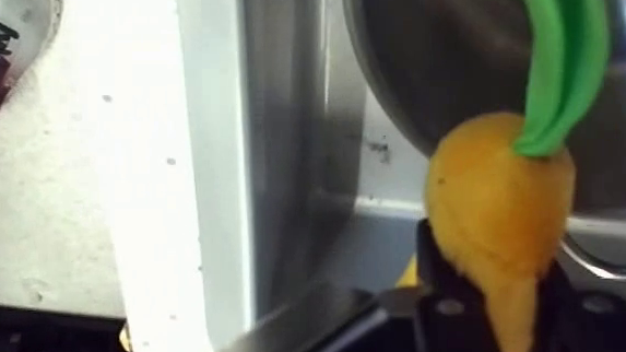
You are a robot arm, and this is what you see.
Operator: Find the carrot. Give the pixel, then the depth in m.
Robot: (499,188), 0.143 m
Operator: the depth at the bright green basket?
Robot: I can't find the bright green basket in this picture.
